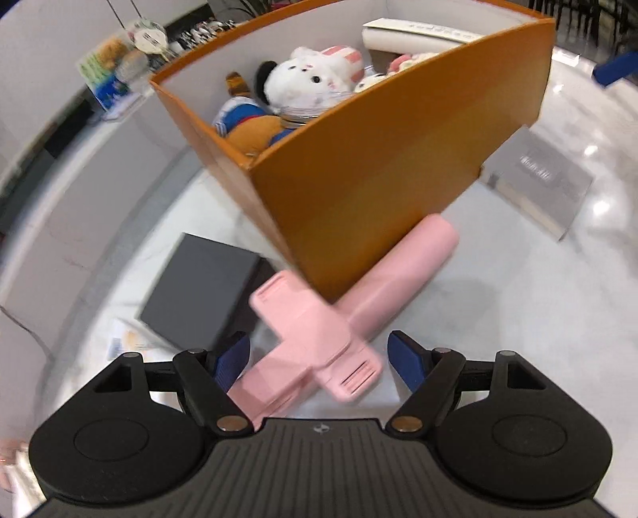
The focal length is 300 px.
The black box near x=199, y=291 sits 6.6 in from the camera.
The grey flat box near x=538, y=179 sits 6.6 in from the camera.
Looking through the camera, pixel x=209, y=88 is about 9.1 in away.
